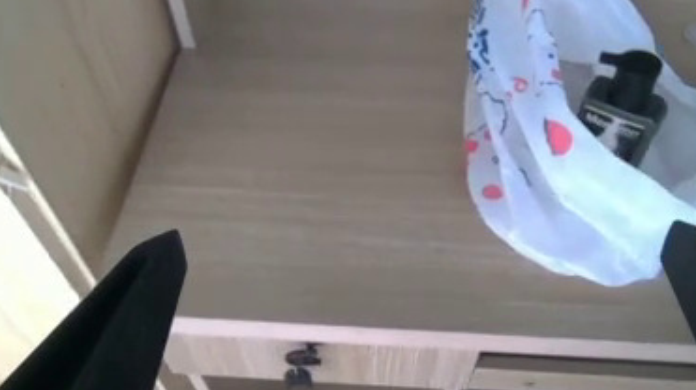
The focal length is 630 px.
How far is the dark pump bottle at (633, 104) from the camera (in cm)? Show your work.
True span ≈ 6.0 cm
Edge pixels: (587, 86), (663, 117)
Span in pixels = √((663 - 587)² + (117 - 86)²) = 82 px
Depth = focal length × true span / span in pixels = 630 × 6.0 / 82 = 46.1 cm
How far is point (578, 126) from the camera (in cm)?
42.4
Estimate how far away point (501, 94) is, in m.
0.491
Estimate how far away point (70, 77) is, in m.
0.463
